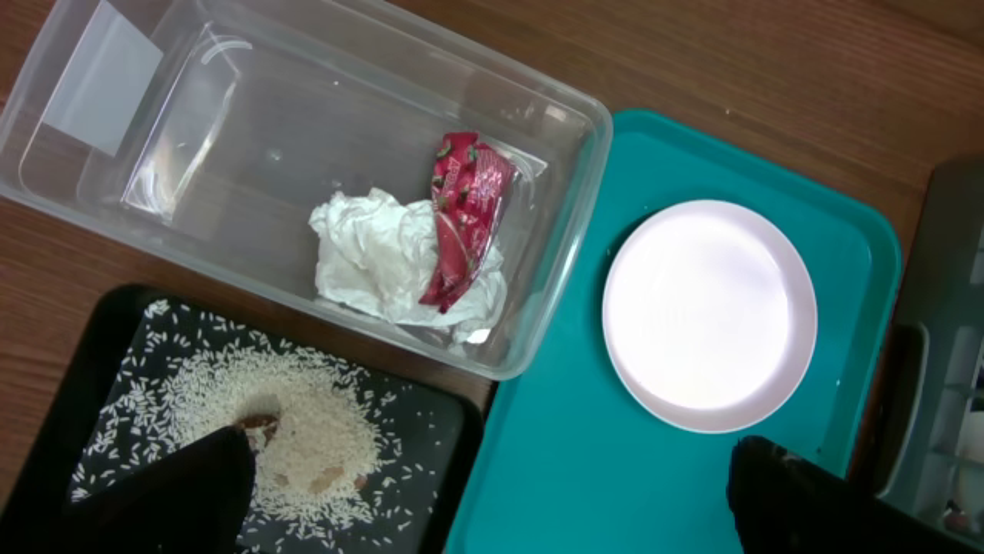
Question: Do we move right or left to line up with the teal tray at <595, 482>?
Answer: Right.

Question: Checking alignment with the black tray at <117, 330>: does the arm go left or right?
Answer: Left.

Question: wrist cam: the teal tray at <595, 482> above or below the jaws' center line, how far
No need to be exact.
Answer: 25 cm down.

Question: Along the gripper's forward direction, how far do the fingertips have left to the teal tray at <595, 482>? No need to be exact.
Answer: Around 21 cm.

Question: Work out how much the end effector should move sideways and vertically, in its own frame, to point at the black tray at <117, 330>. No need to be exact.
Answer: 27 cm left, then 12 cm down.

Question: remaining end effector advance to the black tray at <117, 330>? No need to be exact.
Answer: Around 23 cm.

